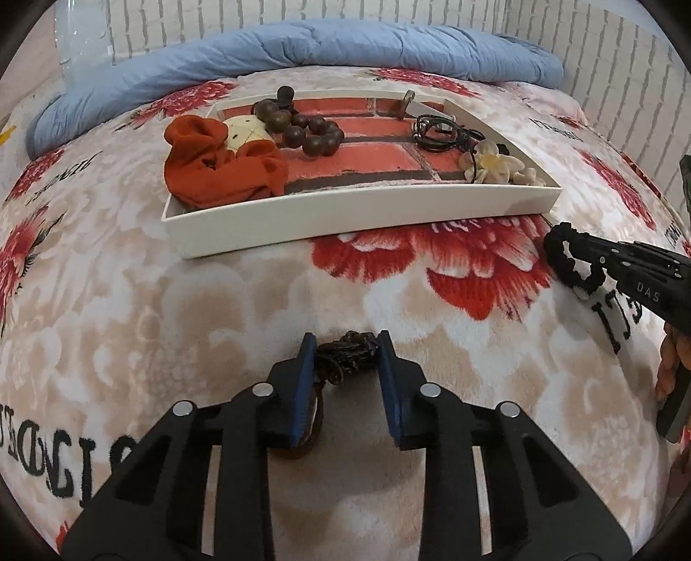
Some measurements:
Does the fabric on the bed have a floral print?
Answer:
Yes, it is printed with large red flowers.
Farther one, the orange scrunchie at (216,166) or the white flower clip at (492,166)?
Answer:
the white flower clip
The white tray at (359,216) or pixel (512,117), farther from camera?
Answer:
pixel (512,117)
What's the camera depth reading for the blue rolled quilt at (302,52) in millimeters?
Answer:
roughly 507mm
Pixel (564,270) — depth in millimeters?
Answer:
roughly 159mm
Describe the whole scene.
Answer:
A black gripper holds a dark, bunched-up band above a beige bed cover with red flowers and black lettering. Beyond it is a white-edged tray with a brick pattern, holding an orange scrunchie and other small accessories. A second gripper reaches in from the right near a black band, and a light blue roll of fabric lies at the back.
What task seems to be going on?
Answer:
Grippers seem to be picking up hair accessories from a bed and collecting them in a tray.
